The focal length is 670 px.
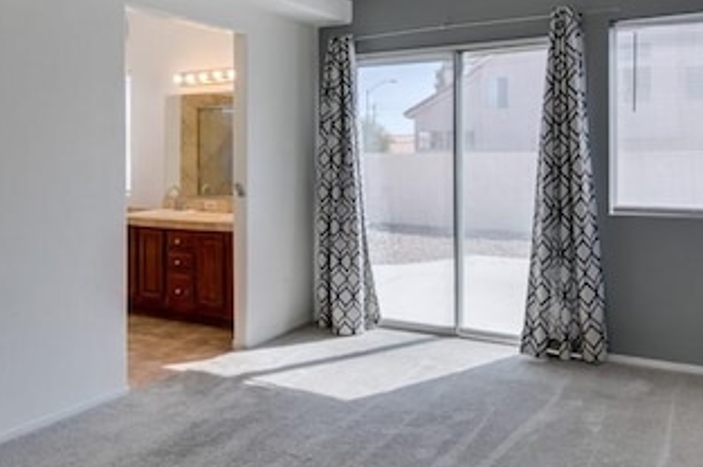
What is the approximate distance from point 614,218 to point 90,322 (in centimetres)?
309

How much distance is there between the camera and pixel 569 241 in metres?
4.14

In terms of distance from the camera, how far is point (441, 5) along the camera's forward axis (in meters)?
4.58

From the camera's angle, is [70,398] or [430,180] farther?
[430,180]

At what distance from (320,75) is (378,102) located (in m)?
0.53

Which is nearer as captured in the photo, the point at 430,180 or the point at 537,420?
the point at 537,420

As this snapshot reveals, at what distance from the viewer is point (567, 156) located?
407 centimetres

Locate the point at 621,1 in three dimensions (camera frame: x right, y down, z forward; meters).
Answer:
(1.67, -1.44, 3.91)

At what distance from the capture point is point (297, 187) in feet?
17.0

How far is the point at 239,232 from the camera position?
4738 millimetres

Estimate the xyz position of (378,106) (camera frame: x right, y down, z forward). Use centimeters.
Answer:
(22, -98, 506)

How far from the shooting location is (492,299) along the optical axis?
15.6ft

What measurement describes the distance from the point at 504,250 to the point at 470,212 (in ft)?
1.18

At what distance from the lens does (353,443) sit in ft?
10.5

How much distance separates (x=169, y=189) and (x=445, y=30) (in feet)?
9.66

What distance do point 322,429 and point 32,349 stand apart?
1460 mm

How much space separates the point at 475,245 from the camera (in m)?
4.78

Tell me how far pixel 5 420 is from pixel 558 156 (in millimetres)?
3263

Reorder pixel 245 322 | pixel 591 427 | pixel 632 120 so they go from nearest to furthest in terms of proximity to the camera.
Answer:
pixel 591 427, pixel 632 120, pixel 245 322

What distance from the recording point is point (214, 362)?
176 inches

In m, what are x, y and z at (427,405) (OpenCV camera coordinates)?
(0.41, 0.88, 3.63)

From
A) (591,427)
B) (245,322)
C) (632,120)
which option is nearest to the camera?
(591,427)
